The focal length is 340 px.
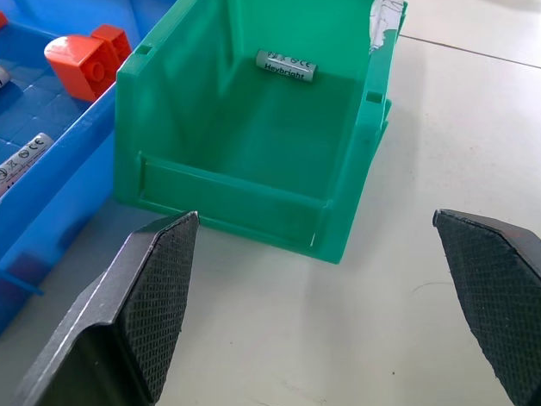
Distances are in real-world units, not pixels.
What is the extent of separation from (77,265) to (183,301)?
120mm

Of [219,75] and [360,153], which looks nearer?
[360,153]

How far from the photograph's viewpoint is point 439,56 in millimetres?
294

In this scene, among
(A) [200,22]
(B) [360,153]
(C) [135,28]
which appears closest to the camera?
(B) [360,153]

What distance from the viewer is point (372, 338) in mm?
163

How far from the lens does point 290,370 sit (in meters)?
0.16

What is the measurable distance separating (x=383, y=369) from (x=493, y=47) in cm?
30.4

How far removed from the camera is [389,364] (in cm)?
15.7

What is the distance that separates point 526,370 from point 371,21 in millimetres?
187

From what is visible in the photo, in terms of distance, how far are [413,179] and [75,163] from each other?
0.20 m

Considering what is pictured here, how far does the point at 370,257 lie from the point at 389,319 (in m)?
0.03

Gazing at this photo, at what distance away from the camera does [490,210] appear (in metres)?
0.21

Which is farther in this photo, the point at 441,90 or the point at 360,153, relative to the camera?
the point at 441,90

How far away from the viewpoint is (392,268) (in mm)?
181

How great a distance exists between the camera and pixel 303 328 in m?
0.17

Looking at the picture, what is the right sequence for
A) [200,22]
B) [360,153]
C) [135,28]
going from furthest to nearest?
1. [135,28]
2. [200,22]
3. [360,153]

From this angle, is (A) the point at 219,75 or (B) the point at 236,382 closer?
(B) the point at 236,382

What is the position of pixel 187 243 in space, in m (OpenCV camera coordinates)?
(-0.022, 0.011, 0.092)

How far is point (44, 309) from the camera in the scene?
0.531 ft

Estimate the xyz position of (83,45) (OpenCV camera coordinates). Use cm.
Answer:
(-12.3, -10.4, 22.0)

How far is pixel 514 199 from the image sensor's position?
0.22 m

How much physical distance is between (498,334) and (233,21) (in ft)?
0.80

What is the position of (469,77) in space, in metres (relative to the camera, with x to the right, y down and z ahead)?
(0.166, -0.105, 0.282)
